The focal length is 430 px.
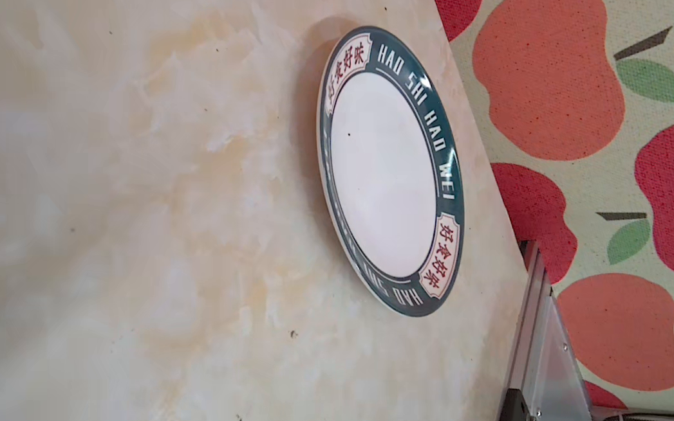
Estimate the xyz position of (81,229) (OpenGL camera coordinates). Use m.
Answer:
(-0.087, -0.006, -0.141)

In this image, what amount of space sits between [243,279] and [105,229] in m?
0.064

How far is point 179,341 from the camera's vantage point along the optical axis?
165 mm

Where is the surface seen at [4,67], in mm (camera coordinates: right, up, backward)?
(-106, 43, -128)

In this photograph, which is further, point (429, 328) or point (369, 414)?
point (429, 328)

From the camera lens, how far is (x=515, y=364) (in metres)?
0.457

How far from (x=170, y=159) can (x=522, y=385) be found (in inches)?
16.71

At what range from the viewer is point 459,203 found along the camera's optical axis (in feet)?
1.181

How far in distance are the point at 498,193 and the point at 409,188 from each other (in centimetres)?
21.2

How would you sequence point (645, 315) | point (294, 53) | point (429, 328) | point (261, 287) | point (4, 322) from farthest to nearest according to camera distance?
1. point (645, 315)
2. point (429, 328)
3. point (294, 53)
4. point (261, 287)
5. point (4, 322)

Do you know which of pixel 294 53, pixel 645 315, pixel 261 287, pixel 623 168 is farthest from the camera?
pixel 645 315

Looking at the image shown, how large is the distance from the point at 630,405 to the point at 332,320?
61.8 centimetres

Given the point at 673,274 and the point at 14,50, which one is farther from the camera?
the point at 673,274

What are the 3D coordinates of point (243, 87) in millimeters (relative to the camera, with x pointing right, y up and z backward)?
(-47, 57, -208)

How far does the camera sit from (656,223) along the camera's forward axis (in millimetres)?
507

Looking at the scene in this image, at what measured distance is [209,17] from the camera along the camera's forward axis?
0.647ft

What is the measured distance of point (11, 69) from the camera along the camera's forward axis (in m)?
0.130

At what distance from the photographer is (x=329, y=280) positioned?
24.2 centimetres

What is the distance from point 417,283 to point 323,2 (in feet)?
0.604

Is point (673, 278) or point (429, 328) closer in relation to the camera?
point (429, 328)

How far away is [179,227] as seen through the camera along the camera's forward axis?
0.170 m

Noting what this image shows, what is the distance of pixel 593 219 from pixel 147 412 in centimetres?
53.8

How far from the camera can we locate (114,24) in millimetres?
159
